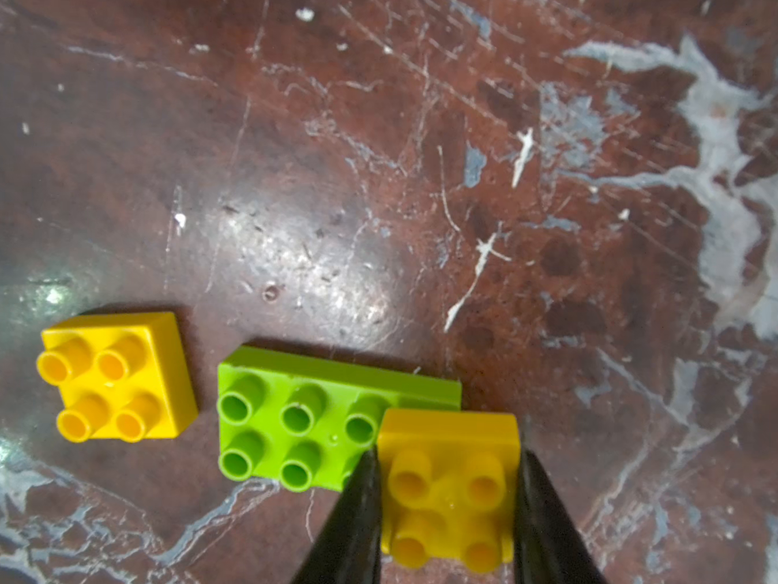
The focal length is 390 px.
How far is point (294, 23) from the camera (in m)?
0.089
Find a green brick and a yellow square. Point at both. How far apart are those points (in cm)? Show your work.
Green brick: at (301, 410), depth ≈ 10.2 cm
Yellow square: at (113, 359), depth ≈ 10.0 cm
Gap in the image plane ≈ 5.0 cm
Depth gap = 10.2 - 10.0 = 0.2 cm
Total distance = √(gap in the image plane² + depth gap²) = √(5.0² + 0.2²) = 5.0 cm
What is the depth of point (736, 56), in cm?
8.3
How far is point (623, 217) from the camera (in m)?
0.093
